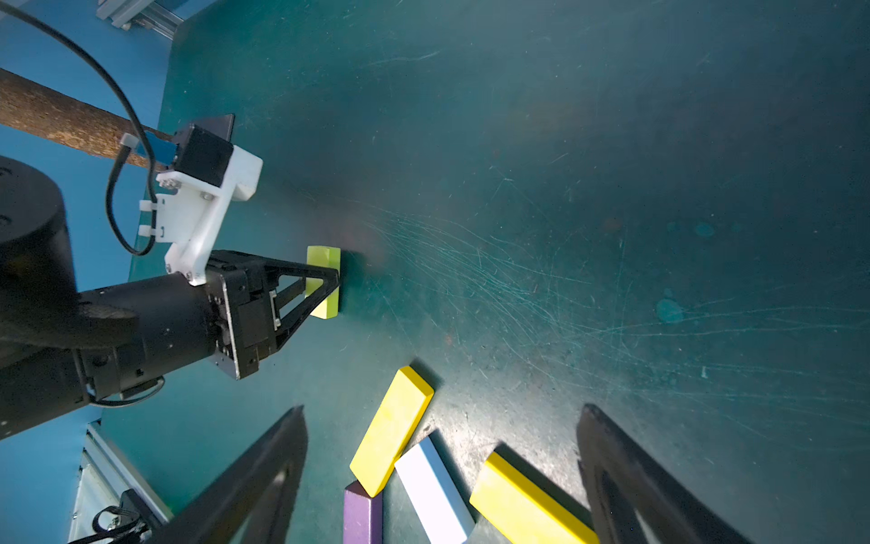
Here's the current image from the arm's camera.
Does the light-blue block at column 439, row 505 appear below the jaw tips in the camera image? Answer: yes
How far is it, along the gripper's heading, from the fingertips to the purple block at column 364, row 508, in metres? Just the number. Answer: 0.070
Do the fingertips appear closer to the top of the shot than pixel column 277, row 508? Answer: yes
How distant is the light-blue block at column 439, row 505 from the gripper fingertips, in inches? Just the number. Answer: 6.3
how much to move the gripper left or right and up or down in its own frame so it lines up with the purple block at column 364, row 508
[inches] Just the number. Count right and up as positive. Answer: -2.2, -7.2
